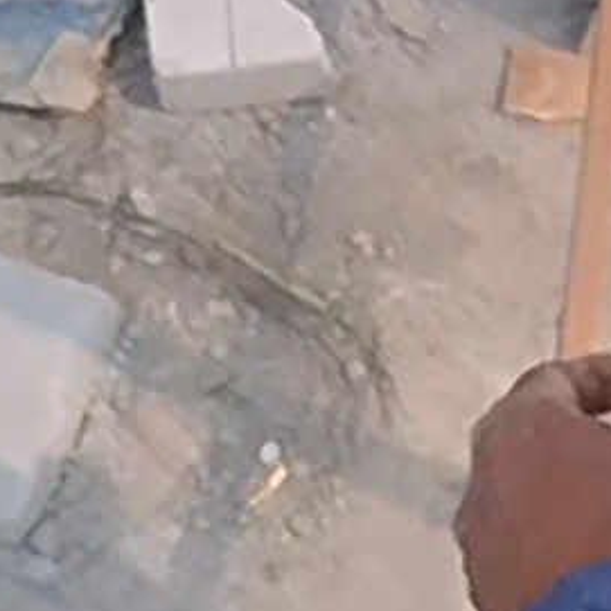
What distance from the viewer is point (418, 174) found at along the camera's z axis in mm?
1338

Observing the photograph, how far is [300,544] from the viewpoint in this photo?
1178 mm

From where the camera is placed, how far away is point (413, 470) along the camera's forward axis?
121.9 cm

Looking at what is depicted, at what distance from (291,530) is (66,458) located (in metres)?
0.19

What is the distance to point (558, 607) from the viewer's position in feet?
1.14

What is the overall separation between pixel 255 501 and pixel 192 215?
9.95 inches

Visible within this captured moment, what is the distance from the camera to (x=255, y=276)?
124.4 cm

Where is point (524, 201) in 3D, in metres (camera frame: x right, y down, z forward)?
(0.196, -0.093, 1.334)

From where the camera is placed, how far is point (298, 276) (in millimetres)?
1269

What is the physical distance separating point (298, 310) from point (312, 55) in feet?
0.75

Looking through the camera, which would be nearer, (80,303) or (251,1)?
(80,303)

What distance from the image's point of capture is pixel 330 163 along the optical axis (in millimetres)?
1334

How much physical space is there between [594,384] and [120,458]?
759mm

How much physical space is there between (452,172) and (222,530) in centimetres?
39.3

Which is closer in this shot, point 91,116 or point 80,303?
point 80,303

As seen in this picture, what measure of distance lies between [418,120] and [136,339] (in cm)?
35.0

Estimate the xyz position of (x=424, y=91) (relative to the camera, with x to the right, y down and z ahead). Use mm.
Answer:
(111, -199, 1381)

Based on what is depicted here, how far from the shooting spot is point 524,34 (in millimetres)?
1415

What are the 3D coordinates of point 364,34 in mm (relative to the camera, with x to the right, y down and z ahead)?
(56, -256, 1403)

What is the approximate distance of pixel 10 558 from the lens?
1154 millimetres
